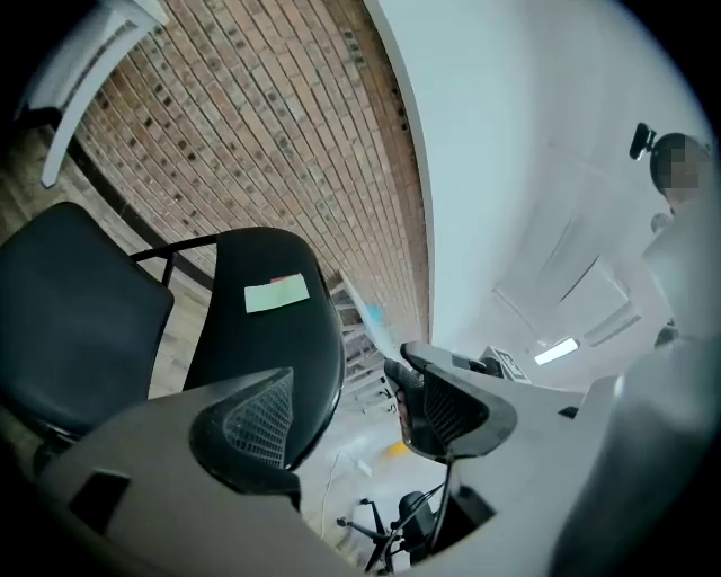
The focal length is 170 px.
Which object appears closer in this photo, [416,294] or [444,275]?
[444,275]

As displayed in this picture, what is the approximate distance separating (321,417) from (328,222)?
36.06 inches

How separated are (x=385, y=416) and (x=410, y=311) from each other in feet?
6.309

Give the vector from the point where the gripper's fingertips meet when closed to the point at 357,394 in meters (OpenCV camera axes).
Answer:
(-0.007, 1.396, 1.921)

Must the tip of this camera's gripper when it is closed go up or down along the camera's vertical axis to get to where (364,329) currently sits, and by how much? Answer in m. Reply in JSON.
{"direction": "down", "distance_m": 0.176}

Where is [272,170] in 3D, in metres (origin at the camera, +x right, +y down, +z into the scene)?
(-0.373, -0.503, 0.617)

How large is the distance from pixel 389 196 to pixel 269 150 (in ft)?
2.183

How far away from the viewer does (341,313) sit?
1075mm

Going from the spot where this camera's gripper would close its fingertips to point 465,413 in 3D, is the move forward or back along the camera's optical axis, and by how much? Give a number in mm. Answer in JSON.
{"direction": "back", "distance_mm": 61}

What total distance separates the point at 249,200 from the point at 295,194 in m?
0.218

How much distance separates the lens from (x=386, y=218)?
3.356 ft

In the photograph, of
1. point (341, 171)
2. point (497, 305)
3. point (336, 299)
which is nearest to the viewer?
point (341, 171)

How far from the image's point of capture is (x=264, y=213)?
72.9cm

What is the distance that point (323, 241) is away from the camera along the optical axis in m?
0.968

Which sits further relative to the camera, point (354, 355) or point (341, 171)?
point (354, 355)

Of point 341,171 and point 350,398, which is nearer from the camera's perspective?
point 341,171

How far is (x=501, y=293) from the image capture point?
2.386m

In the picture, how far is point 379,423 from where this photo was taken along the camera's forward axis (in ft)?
6.663

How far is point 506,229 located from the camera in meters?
1.430

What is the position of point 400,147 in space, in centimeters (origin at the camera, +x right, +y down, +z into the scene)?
(22.5, -73.0, 73.8)

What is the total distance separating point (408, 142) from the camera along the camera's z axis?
731mm

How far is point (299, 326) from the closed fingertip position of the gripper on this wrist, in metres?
0.095

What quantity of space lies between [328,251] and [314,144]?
0.584m

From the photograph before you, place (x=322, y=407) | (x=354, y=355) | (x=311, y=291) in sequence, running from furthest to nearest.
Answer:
(x=354, y=355), (x=311, y=291), (x=322, y=407)

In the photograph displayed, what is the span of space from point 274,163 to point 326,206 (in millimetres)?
325

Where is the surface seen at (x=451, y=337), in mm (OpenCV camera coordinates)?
(2109, 1173, 3481)

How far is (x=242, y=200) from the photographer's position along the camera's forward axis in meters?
0.645
